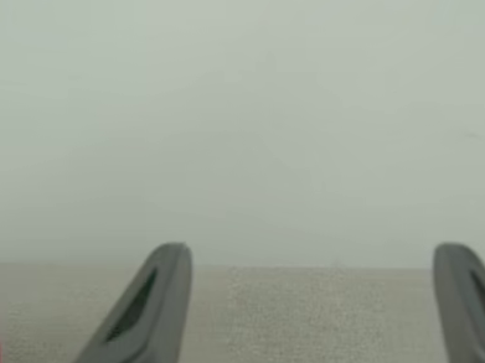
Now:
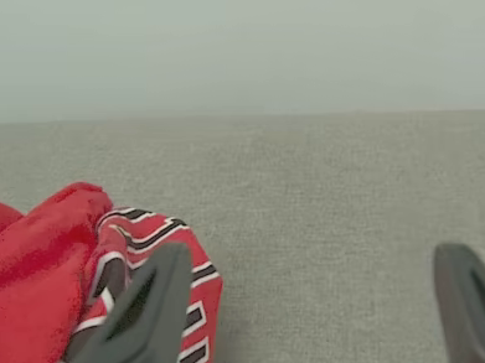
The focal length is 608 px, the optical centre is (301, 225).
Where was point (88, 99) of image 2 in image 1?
[77, 237]
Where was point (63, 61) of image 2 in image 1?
[57, 201]
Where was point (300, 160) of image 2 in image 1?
[280, 317]
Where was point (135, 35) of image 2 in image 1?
[129, 181]
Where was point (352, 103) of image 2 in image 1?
[331, 253]
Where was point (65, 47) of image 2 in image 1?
[60, 189]
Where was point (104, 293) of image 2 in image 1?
out of view
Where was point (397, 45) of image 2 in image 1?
[374, 202]
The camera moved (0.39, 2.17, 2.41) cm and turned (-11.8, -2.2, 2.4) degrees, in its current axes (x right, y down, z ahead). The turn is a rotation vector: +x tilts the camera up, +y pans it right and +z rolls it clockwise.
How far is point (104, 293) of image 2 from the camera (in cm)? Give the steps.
Same point in image 1: out of view, so can't triangulate
Depth by eye: about 21.5 cm
